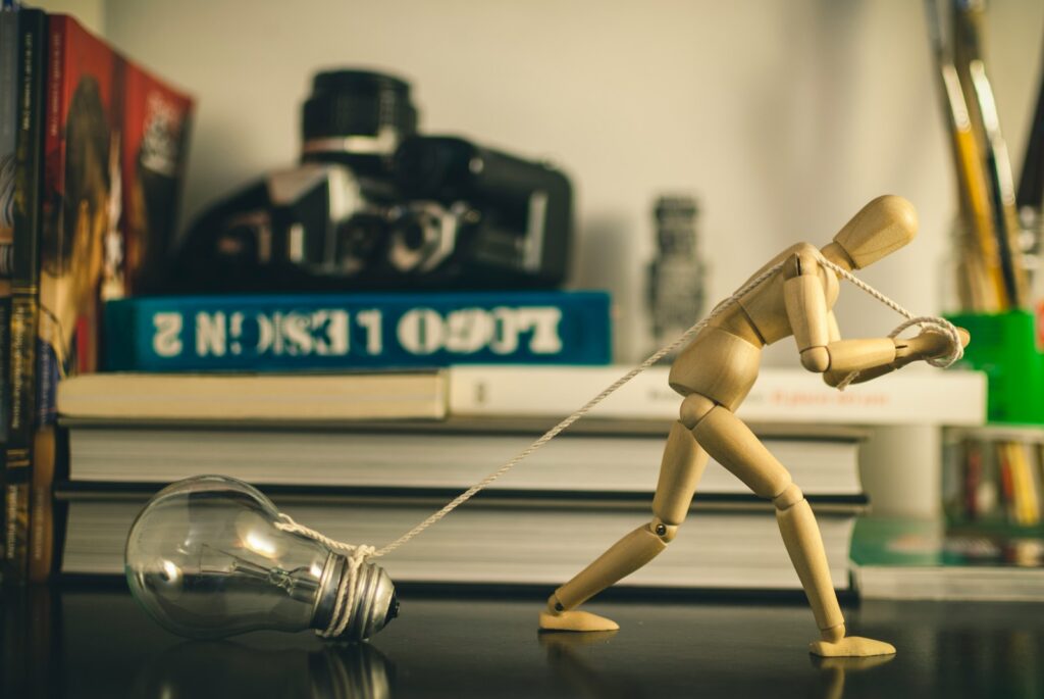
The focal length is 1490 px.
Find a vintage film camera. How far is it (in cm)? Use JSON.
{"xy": [381, 208], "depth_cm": 66.6}
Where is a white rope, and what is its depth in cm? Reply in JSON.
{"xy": [574, 417], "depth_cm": 52.5}
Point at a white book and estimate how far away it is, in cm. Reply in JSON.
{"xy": [432, 459], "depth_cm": 58.5}
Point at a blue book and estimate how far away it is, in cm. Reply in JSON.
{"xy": [358, 330], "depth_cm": 62.2}
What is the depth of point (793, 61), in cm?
74.3
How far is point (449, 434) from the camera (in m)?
0.584
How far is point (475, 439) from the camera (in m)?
0.585
